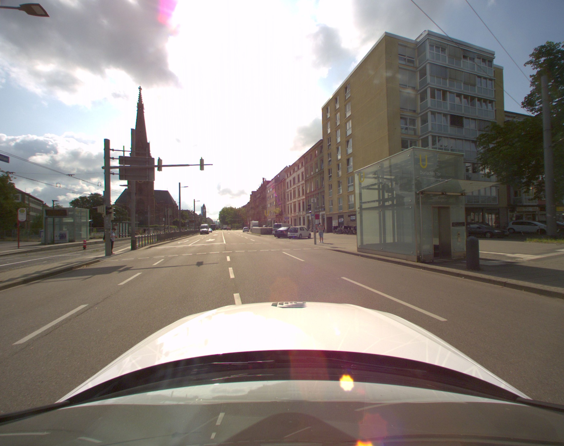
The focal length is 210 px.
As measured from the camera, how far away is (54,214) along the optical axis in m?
25.8

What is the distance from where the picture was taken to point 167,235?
2465 cm

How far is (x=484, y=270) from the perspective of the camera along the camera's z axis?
6.29 metres

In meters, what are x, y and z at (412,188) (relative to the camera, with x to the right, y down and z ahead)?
(5.14, -1.32, 8.58)

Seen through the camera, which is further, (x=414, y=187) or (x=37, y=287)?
(x=414, y=187)

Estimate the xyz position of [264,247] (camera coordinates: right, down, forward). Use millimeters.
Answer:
(-1407, 1695, 13864)

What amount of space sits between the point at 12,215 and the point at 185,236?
67.5m

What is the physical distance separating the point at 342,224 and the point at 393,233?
25.1 m

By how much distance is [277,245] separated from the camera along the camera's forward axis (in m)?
15.6

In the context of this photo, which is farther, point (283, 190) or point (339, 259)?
point (283, 190)

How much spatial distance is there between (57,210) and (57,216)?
2.33 feet

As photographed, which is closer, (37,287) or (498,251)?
(37,287)

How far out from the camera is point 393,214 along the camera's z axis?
8990mm

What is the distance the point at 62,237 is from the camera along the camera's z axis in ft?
84.6

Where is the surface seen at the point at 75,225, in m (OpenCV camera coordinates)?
(-26.36, 0.49, 26.45)

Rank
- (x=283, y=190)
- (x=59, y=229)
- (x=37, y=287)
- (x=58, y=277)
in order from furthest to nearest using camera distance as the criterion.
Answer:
1. (x=283, y=190)
2. (x=59, y=229)
3. (x=58, y=277)
4. (x=37, y=287)

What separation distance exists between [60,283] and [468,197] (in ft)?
117

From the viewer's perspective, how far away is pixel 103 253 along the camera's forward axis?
14.3 meters

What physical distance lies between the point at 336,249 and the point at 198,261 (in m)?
7.52

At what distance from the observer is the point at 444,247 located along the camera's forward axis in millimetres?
9050

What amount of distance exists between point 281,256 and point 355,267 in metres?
3.84

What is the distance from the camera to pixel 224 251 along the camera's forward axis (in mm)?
12428

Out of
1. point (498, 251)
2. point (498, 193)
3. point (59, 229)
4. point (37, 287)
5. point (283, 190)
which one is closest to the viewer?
point (37, 287)
